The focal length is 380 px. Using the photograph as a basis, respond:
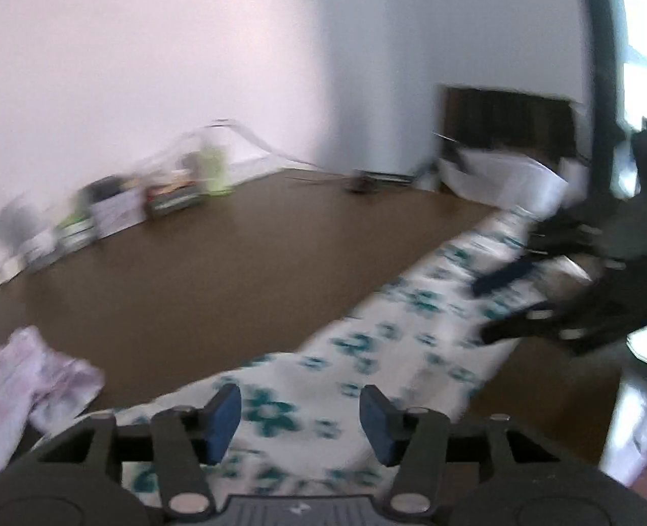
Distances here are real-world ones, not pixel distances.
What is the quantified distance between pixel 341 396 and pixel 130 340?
0.704ft

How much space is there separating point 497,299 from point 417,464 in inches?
9.98

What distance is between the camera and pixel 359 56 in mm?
954

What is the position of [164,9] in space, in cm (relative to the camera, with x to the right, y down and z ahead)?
(-30.1, -52.0, 57.1)

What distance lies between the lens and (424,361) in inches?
9.44

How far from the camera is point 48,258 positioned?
50.7 cm

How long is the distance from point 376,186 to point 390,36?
704mm

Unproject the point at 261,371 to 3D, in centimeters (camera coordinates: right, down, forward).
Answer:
(-3.8, 6.8, 22.3)

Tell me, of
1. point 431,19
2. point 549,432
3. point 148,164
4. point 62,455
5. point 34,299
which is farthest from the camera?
point 431,19

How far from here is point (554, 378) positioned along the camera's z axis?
231 mm

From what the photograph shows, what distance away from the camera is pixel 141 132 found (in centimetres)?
63.6

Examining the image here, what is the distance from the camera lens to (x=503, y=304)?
28.3 centimetres

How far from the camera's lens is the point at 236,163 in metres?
0.795

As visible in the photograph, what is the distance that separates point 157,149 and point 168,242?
27.3cm

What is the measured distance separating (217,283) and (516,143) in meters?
0.781

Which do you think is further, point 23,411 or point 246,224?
point 246,224

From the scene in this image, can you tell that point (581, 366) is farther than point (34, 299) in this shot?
No

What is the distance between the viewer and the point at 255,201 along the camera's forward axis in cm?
62.7

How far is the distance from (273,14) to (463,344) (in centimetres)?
83.6

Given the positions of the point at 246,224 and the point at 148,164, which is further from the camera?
the point at 148,164

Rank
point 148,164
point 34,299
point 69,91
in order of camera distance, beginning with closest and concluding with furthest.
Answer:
1. point 34,299
2. point 69,91
3. point 148,164

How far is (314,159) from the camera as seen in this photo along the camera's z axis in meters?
0.957

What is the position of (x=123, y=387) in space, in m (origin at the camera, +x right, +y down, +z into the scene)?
(-0.159, 0.097, 0.256)
